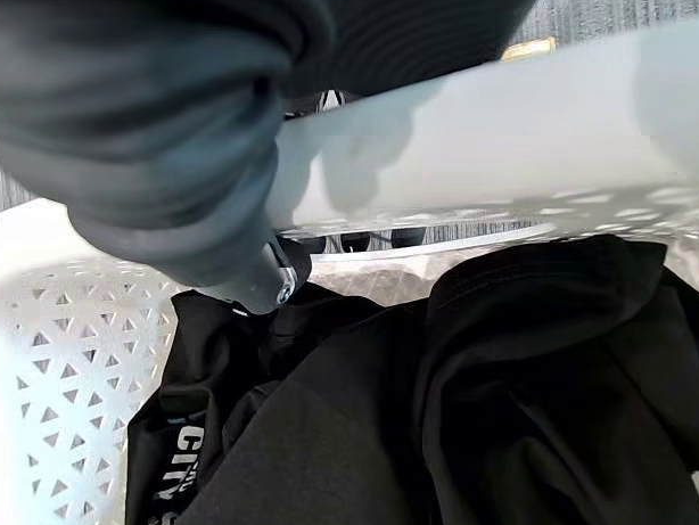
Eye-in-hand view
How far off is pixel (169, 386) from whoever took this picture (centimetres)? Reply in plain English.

Pixel (169, 386) is at a depth of 15.7 centimetres.

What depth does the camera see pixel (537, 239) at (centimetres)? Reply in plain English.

The range from the camera to pixel (537, 239) is 11.2 centimetres.

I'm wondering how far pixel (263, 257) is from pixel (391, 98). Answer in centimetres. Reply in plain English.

A straight line from pixel (391, 98) to pixel (263, 257) would be 3.9 centimetres long.

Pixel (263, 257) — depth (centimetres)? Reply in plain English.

The camera is separated from pixel (263, 257) by 7.7 centimetres.

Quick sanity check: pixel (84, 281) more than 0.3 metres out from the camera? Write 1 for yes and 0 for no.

0

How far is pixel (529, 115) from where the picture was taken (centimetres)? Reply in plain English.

The camera is separated from pixel (529, 115) by 5.8 centimetres.

